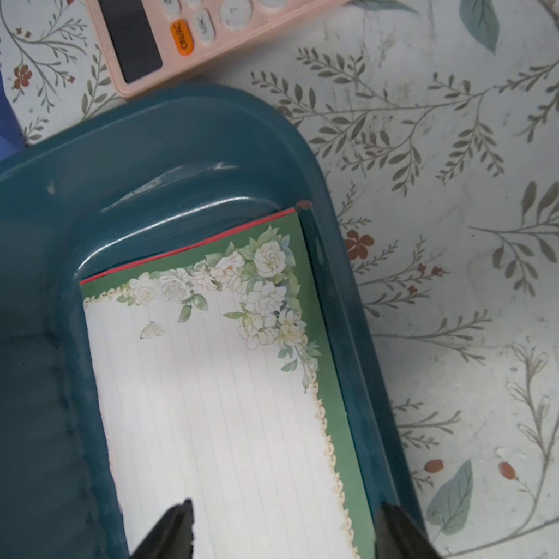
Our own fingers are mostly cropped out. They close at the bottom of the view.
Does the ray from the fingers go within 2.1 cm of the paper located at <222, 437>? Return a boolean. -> false
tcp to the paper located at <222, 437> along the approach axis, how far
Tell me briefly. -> Something like 7.3 cm.
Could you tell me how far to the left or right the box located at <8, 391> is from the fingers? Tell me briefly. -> 12.1 cm to the left, more or less.
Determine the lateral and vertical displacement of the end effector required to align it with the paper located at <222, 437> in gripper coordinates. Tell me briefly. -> You'd move 3.4 cm to the left and 4.1 cm down.
